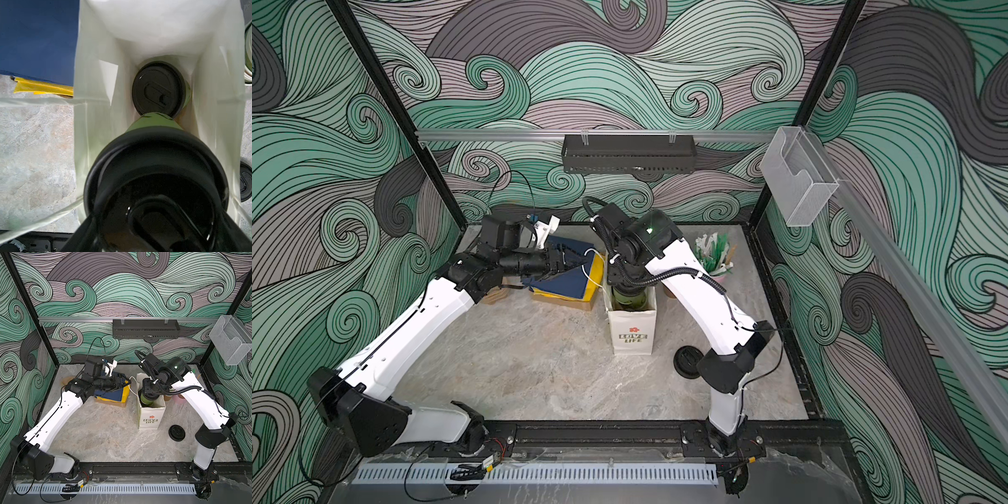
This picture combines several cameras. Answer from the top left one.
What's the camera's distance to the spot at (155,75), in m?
0.225 m
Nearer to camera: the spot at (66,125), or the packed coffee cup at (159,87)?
the packed coffee cup at (159,87)
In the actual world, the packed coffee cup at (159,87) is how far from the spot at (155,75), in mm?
18 mm
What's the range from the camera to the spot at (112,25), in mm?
145 mm
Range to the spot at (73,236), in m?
0.072 m
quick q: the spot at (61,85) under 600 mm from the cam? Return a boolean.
true
